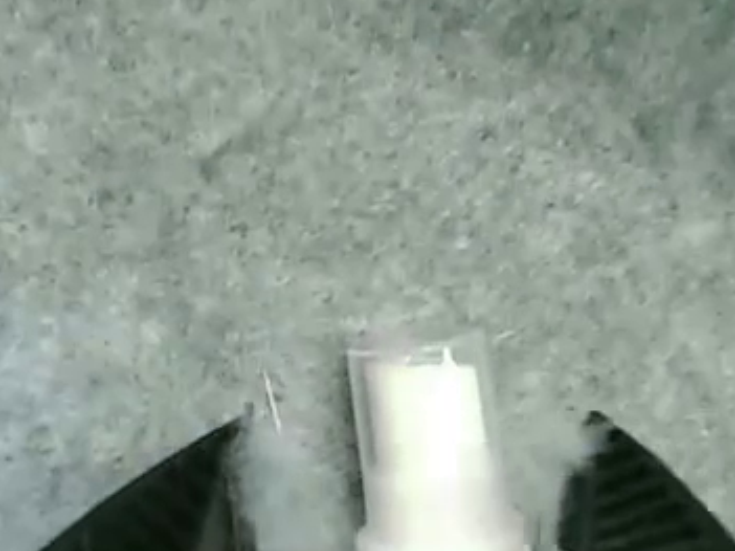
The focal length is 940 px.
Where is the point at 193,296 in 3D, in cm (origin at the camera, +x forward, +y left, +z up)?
(12.4, 2.3, -0.3)

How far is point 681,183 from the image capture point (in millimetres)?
141

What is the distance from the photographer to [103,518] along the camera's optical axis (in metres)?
0.10

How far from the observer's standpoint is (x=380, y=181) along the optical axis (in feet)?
0.42

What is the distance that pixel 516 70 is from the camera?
133mm

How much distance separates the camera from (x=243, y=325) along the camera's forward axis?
0.13 m

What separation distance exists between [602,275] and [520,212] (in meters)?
0.02

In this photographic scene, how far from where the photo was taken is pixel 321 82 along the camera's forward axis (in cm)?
12.6

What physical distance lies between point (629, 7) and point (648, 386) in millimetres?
54

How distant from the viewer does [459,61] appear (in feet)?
0.43

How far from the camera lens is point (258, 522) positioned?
128mm

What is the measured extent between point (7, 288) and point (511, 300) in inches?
2.70

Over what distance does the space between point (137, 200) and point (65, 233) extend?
1.0cm

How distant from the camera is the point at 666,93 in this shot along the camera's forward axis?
13.9 centimetres

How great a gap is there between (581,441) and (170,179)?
0.228ft

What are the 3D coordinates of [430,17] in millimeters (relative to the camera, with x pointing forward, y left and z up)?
(129, -8, 35)

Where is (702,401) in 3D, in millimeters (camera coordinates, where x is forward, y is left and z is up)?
(144, -49, -19)
